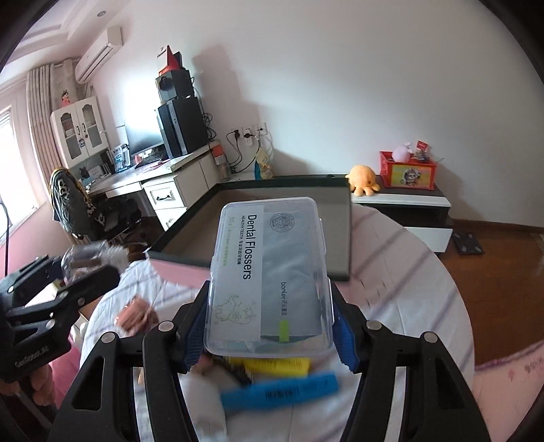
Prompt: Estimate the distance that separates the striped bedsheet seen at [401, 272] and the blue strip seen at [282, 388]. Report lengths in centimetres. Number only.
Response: 19.8

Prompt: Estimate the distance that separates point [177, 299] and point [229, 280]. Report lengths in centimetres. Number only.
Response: 21.7

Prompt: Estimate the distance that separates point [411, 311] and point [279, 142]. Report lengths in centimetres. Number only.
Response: 132.6

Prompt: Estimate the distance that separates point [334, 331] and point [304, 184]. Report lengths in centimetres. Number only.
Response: 33.8

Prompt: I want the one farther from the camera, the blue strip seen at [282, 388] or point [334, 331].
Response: blue strip seen at [282, 388]

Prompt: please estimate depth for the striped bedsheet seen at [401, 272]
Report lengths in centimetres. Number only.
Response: 22.8

